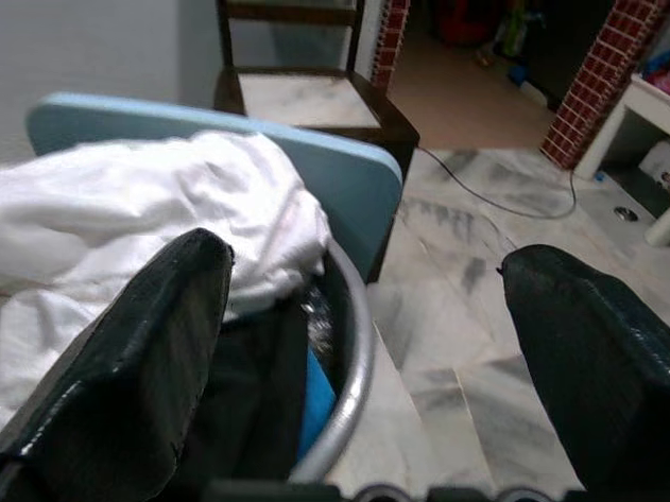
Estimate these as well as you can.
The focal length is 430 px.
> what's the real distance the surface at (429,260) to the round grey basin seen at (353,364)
About 97.3 centimeters, straight-line.
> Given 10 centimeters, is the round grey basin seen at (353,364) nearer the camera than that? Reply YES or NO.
NO
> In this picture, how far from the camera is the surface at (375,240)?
Around 46.5 centimeters.
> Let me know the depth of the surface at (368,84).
Approximately 107.0 centimeters.
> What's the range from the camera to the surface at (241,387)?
26.2 centimeters, roughly.
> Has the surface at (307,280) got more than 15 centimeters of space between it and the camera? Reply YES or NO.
YES
